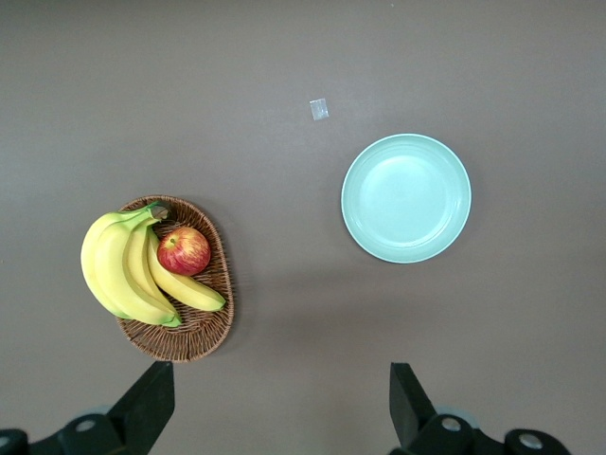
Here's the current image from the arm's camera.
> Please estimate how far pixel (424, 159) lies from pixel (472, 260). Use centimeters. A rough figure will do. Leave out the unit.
18
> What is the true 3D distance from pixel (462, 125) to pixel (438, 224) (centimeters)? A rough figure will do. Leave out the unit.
16
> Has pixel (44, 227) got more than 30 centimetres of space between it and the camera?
yep
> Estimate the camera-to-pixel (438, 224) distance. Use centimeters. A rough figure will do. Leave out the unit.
58
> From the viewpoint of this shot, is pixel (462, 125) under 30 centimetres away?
nope
